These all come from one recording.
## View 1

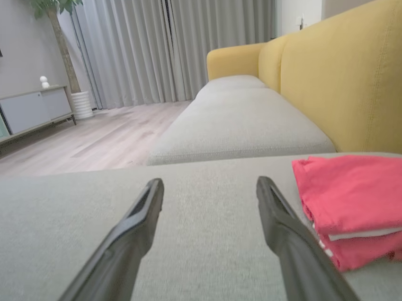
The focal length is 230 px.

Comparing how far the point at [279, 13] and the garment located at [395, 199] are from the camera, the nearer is the garment located at [395, 199].
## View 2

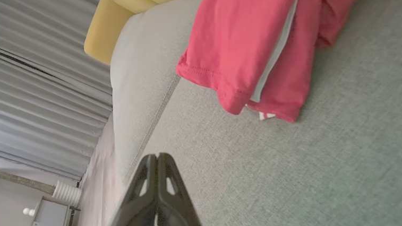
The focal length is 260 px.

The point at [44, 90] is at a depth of 132.2 inches.
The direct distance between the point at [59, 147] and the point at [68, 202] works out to 40.8 inches.
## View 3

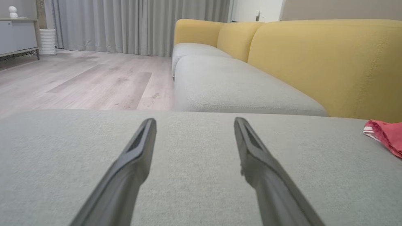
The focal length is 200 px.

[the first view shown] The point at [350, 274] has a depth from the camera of 7.8 inches.
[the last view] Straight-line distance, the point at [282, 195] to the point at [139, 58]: 136.1 inches.
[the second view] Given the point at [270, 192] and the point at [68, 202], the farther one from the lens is the point at [68, 202].
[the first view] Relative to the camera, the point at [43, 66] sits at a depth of 118.2 inches.
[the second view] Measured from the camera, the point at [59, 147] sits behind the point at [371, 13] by 137.3 inches.
